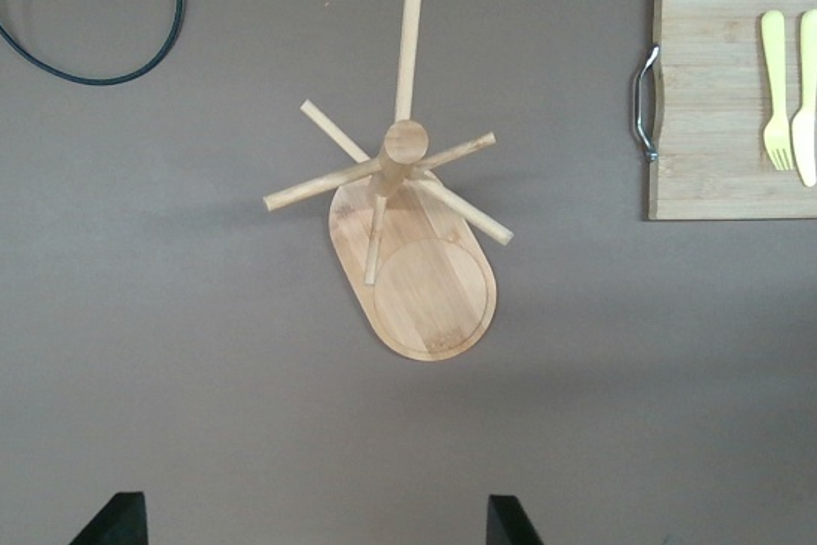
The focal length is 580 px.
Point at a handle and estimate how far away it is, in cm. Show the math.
Pixel: (771, 23)
Edges: (772, 11), (772, 111)
Size in pixels = 111 − 11 = 100 px
Real size ≈ 9.7 cm
Distance from the camera = focal length × real size ÷ size in pixels = 580 × 9.7 ÷ 100 = 56.3 cm
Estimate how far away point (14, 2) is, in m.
0.58
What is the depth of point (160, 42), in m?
0.58
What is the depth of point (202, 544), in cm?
63.2
